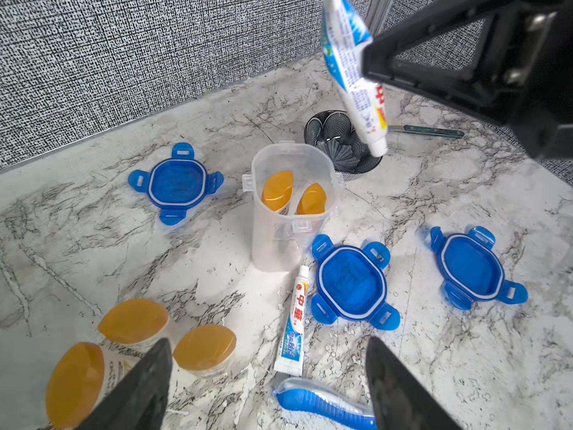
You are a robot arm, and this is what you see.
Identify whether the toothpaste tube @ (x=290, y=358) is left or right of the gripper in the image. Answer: Right
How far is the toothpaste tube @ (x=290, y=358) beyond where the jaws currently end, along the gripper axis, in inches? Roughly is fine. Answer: 4 inches
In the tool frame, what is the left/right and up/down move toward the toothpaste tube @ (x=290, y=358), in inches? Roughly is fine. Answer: Right: 1 inch, then down: 7 inches
